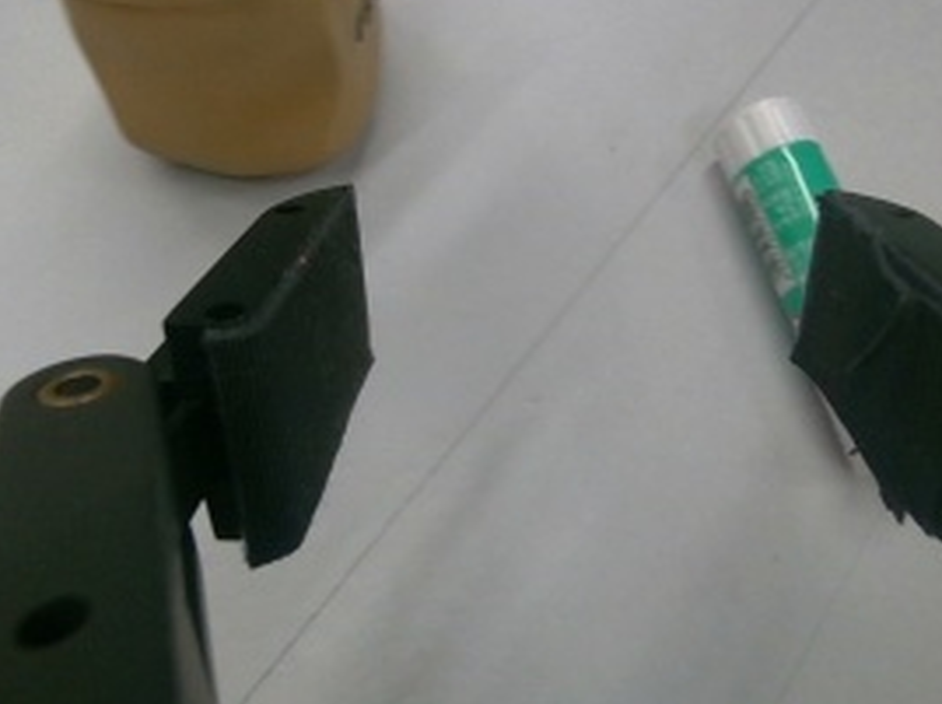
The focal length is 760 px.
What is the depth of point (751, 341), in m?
0.197
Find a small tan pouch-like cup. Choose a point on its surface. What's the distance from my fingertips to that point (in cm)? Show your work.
Where the fingertips would meet: pixel (569, 282), depth ≈ 10.8 cm
Small tan pouch-like cup: pixel (229, 26), depth ≈ 15.5 cm
Ahead = object depth - fingertip depth = 15.5 - 10.8 = 4.7 cm
Right of the fingertips ≈ -6.8 cm
Down from the fingertips ≈ -5.5 cm
Total distance = √(ahead² + right² + down²) = √(4.7² + (-6.8)² + (-5.5)²) = 9.9 cm
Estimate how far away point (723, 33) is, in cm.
23.6
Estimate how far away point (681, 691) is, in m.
0.165
